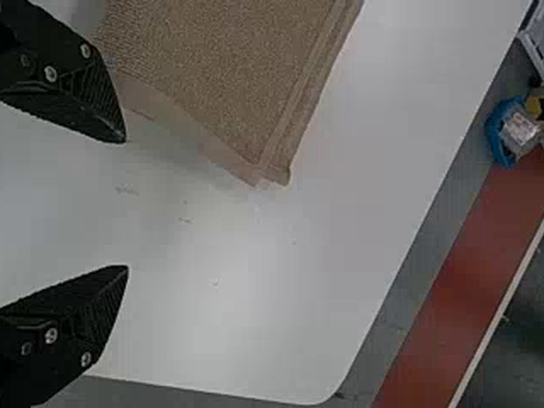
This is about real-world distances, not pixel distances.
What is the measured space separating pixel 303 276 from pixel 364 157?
13.1 cm

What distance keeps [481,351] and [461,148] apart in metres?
1.484

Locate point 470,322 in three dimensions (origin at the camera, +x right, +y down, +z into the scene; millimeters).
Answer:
(1211, 723, 2284)

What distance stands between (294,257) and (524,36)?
1976 mm

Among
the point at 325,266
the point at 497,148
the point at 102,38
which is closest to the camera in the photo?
the point at 102,38

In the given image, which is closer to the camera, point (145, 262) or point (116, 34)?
point (116, 34)

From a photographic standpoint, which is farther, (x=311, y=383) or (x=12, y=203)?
(x=311, y=383)

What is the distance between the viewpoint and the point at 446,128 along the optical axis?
1.371 ft

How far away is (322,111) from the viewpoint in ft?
1.065

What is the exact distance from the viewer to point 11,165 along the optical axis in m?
0.214

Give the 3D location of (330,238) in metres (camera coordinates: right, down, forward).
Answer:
(0.057, 0.034, 0.366)

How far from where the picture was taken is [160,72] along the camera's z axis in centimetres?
22.6

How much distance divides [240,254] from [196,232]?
0.047m

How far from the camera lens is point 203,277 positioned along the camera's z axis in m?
0.302

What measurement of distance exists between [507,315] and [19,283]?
2.978 m

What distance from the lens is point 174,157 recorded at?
26.5cm

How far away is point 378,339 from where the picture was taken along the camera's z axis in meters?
1.829

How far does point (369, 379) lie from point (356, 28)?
1.918 metres

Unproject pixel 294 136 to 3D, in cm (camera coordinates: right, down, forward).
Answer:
(1.8, -5.4, 29.9)

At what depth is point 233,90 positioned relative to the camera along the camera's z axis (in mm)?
258

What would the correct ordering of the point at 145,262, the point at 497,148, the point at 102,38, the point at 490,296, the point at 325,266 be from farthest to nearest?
the point at 490,296, the point at 497,148, the point at 325,266, the point at 145,262, the point at 102,38

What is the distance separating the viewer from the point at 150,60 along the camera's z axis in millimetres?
221

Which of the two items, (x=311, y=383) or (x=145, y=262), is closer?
(x=145, y=262)
